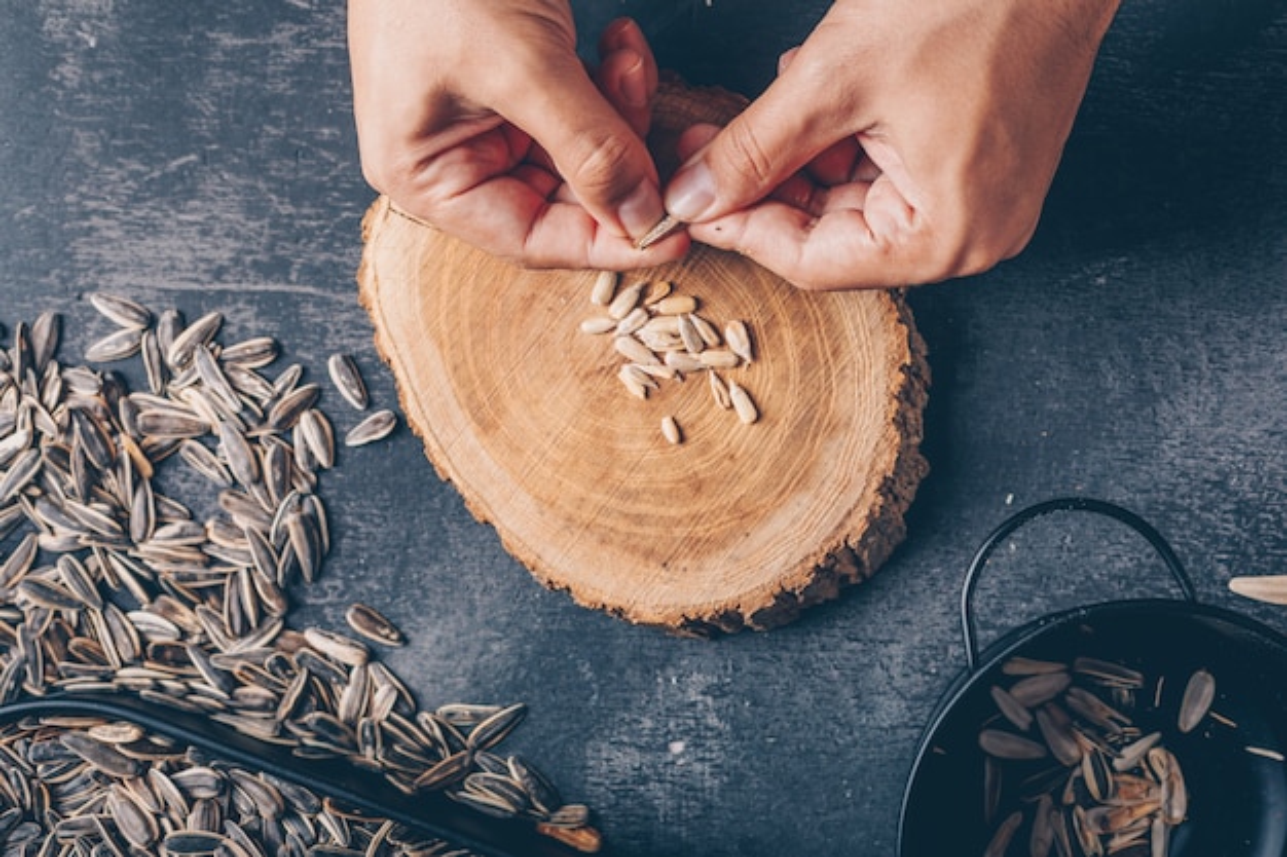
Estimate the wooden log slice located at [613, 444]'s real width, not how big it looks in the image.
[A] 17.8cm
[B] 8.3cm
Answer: A
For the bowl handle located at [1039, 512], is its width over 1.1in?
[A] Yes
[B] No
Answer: A
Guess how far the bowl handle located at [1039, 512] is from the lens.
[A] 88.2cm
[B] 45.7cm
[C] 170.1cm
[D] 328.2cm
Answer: B
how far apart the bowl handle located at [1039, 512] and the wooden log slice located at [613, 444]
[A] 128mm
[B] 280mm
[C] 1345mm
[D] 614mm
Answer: A
